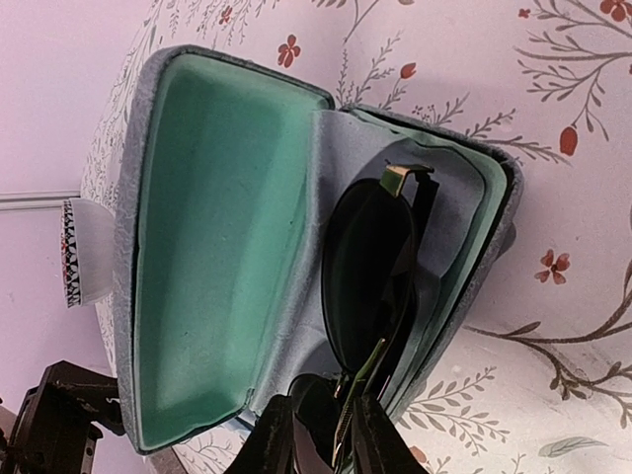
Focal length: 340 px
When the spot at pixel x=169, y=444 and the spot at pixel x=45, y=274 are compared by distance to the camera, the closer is the spot at pixel x=169, y=444.
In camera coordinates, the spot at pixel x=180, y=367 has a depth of 11.6cm.
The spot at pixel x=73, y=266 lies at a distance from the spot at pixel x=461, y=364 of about 32.0cm.
